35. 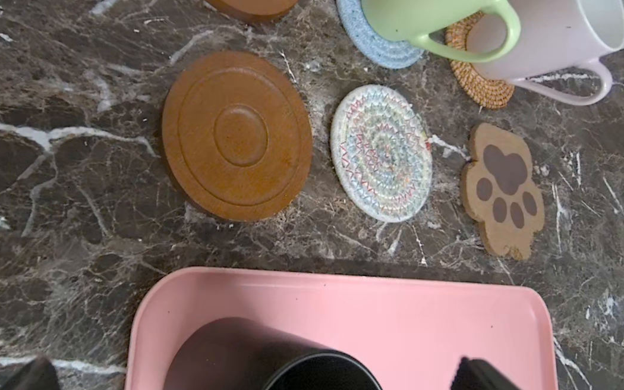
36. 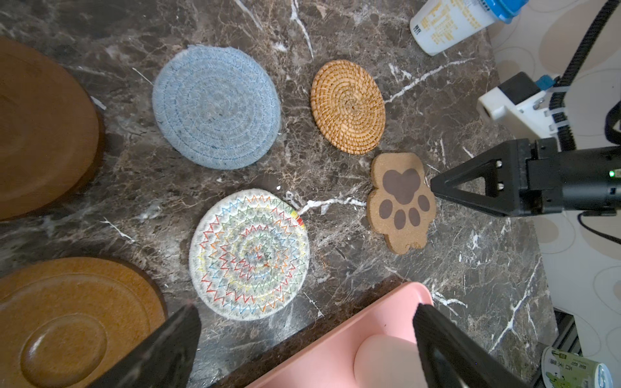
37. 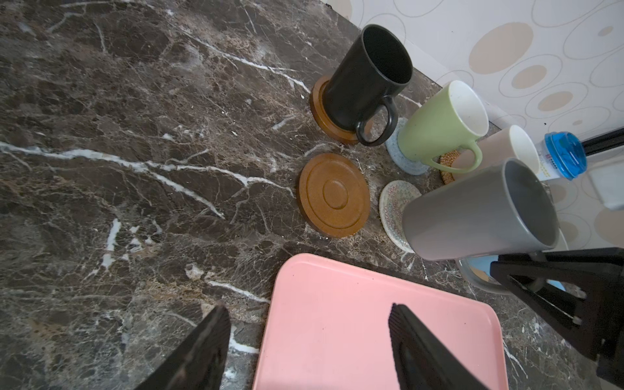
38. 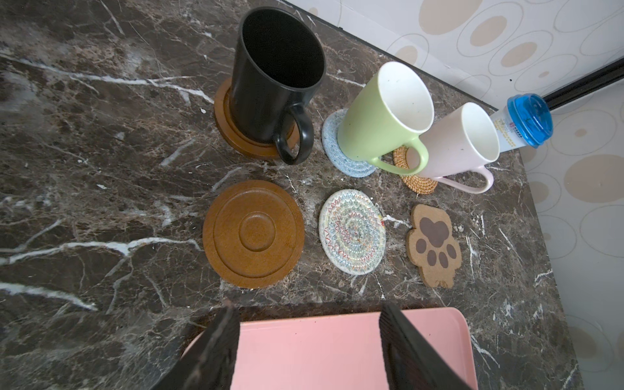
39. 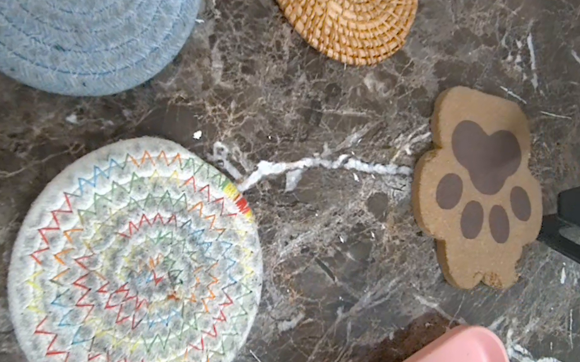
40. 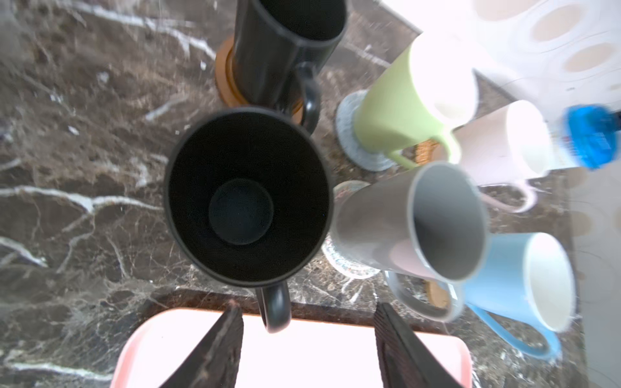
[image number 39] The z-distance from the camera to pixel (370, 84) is 10 in.
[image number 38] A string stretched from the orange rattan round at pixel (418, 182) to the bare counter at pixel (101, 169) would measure 16 in.
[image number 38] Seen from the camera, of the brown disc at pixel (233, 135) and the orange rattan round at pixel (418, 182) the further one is the orange rattan round.
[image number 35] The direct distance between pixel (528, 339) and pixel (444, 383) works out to 5 in.
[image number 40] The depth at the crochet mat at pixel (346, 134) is 11 in.
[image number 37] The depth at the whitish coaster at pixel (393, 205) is 13 in.
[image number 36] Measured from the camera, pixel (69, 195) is 6 in away.
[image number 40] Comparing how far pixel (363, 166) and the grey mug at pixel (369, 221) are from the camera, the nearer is the grey mug at pixel (369, 221).
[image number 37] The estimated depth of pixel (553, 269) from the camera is 7 in.
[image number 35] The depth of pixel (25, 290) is 8 in.
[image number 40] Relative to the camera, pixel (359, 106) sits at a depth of 10 in.
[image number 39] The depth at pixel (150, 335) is 7 in.
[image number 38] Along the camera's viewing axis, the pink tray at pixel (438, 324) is 12 in out.
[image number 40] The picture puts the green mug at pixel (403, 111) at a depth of 8 in.
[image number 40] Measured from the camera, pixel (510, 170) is 9 in away.
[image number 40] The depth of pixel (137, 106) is 8 in.
